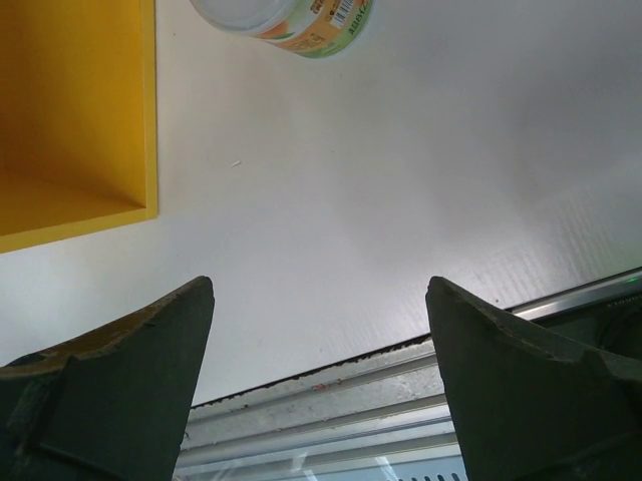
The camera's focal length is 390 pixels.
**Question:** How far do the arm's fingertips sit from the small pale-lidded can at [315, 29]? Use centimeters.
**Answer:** 14.3

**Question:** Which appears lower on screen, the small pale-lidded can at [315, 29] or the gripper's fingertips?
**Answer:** the gripper's fingertips

